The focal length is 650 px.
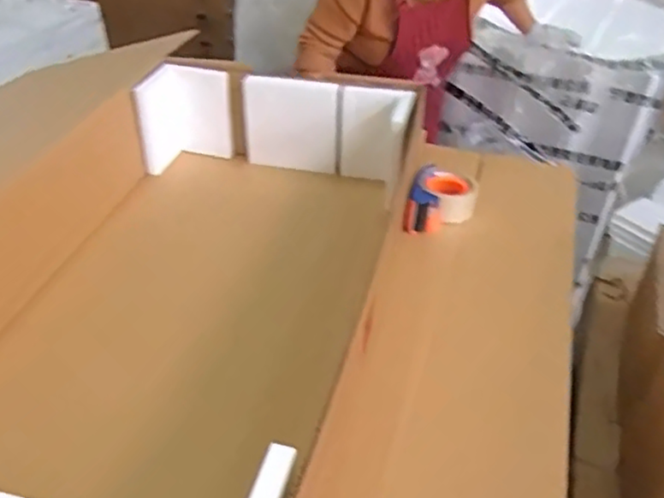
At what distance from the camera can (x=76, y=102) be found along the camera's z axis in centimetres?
132.2

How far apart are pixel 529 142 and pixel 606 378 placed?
101.1 cm

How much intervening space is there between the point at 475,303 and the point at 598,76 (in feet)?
3.353

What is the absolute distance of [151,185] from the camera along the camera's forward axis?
45.74 inches

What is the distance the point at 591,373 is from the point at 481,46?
41.93 inches

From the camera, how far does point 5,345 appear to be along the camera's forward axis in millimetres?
799

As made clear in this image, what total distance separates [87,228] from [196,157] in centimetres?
29.4

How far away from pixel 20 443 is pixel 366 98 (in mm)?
735

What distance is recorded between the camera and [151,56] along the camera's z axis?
1.346m

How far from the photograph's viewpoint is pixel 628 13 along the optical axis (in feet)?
6.885

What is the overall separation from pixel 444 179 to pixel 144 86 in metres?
0.555

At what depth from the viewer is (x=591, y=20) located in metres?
2.023

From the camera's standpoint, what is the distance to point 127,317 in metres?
0.791

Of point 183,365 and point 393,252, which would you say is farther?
point 393,252

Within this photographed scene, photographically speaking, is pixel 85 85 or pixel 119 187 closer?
pixel 119 187

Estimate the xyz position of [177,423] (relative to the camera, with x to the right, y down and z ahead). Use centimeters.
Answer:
(-17.3, 19.5, 72.3)

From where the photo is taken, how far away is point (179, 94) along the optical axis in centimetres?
119.8

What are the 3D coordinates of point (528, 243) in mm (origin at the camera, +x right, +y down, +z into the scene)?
(326, -9, 1099)

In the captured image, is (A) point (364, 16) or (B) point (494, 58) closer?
(A) point (364, 16)

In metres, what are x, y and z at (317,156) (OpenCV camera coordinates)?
(-0.026, -0.170, 1.194)

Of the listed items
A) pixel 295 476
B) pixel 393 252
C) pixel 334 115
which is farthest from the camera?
pixel 334 115

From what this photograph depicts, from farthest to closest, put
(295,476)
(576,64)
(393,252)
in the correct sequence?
(576,64) → (393,252) → (295,476)

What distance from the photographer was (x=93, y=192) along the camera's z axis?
43.14 inches
